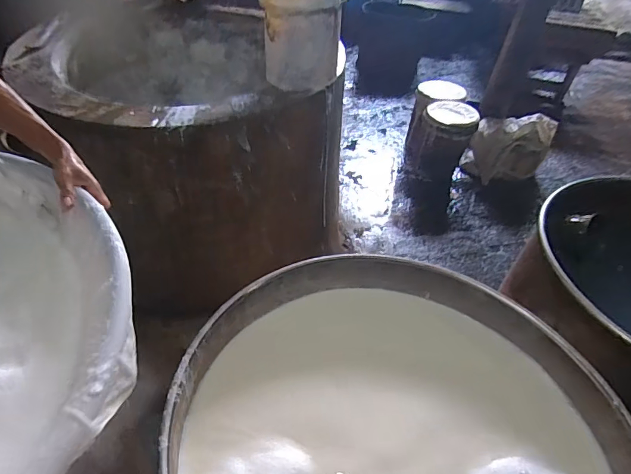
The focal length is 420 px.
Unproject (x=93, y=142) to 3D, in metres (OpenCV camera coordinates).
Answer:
(-0.642, -0.271, 1.191)

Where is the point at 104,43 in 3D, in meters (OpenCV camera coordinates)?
(-0.922, -0.837, 1.836)

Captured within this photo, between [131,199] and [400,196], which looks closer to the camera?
[131,199]

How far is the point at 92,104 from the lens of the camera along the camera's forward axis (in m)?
1.214

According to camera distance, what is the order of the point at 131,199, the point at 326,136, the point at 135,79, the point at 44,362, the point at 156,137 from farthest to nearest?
1. the point at 135,79
2. the point at 326,136
3. the point at 131,199
4. the point at 156,137
5. the point at 44,362

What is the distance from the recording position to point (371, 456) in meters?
0.763

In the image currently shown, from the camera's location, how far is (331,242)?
1.994 metres

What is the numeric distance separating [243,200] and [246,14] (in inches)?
44.13

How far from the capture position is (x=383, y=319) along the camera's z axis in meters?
0.900

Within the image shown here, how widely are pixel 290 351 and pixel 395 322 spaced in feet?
0.750

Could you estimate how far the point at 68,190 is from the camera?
0.756 m

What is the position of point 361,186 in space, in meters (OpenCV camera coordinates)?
(0.274, -0.300, 2.685)

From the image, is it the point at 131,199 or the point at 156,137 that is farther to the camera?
the point at 131,199

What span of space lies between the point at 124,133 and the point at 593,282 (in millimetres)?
1307

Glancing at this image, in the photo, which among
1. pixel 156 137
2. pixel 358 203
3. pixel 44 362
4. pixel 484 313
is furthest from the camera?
pixel 358 203

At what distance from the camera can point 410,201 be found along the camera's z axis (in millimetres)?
2528

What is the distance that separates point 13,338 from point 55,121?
2.467 ft

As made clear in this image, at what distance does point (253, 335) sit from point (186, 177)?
1.927ft

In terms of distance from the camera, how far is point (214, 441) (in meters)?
0.742

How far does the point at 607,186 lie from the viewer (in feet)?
3.784

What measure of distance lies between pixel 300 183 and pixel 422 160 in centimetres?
138.5

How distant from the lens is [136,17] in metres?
1.861

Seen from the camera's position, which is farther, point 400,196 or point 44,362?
point 400,196
